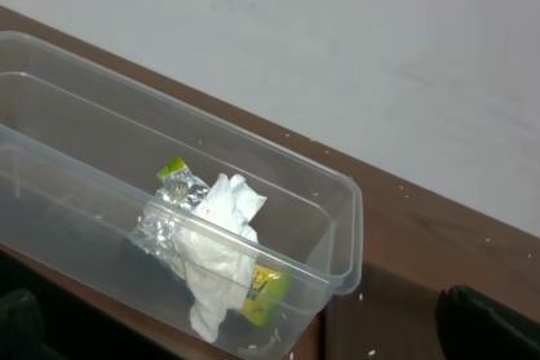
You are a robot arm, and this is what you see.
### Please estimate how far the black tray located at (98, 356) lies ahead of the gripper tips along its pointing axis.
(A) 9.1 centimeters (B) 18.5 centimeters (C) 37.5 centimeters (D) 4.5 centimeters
A

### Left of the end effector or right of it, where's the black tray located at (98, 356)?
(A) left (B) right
A

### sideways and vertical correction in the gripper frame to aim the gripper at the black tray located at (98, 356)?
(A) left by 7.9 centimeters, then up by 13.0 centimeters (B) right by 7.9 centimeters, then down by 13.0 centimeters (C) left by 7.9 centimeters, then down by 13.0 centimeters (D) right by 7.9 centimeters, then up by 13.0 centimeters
C

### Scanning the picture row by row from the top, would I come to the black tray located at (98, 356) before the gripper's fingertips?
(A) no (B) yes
A

